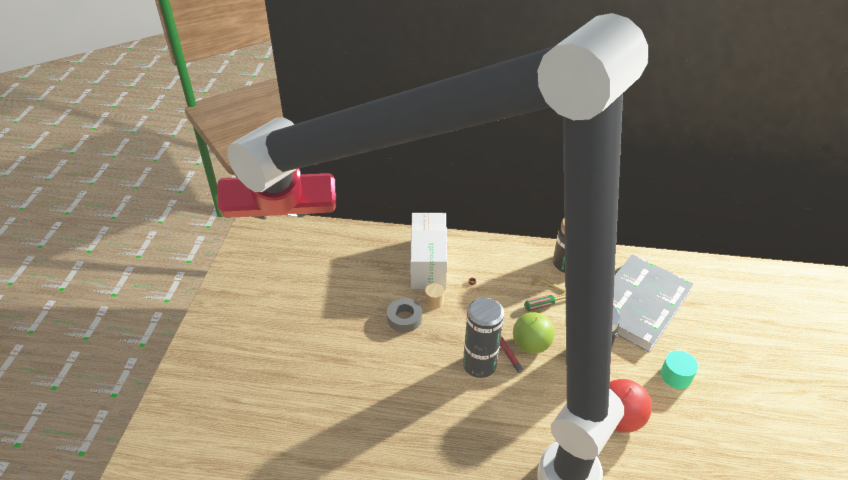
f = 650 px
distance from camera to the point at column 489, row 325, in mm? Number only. 922
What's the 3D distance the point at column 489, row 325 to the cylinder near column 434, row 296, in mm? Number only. 191
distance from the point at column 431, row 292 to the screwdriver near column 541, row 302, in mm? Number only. 187
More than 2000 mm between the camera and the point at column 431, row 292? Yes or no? no
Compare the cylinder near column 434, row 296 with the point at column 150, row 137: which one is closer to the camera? cylinder near column 434, row 296
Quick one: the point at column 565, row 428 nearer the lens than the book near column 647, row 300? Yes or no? yes
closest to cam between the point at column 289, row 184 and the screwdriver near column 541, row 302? point at column 289, row 184
